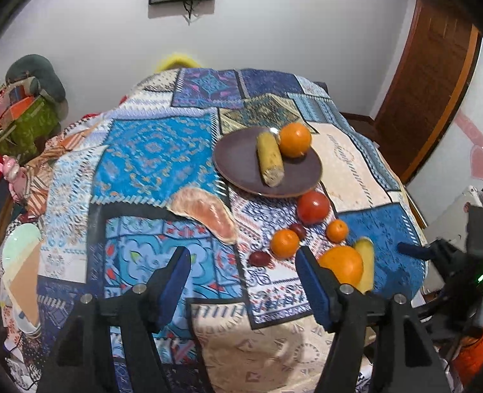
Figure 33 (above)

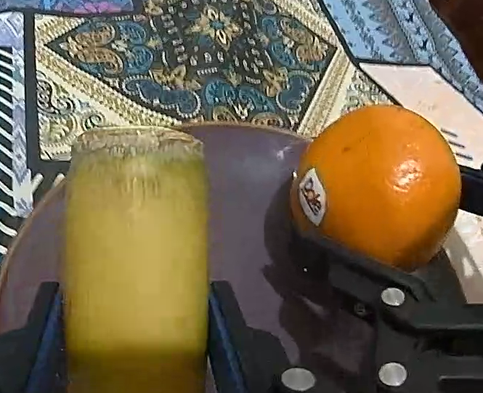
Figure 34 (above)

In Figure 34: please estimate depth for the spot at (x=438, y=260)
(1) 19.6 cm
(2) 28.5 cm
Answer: 1
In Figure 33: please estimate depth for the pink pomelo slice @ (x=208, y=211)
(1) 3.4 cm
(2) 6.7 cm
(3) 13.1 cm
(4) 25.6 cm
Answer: 4
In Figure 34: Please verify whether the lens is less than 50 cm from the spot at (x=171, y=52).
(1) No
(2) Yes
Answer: 2
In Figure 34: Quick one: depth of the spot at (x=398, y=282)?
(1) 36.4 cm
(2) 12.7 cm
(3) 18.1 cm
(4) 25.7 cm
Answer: 2
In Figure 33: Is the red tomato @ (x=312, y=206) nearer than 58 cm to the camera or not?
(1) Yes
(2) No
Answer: 1
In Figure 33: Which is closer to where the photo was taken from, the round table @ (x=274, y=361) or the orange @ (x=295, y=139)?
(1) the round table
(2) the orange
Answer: 1
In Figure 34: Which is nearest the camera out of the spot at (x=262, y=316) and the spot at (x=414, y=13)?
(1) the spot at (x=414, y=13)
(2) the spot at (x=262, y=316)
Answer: 2
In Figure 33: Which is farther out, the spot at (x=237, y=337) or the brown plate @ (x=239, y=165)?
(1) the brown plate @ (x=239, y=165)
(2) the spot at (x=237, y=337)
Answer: 1
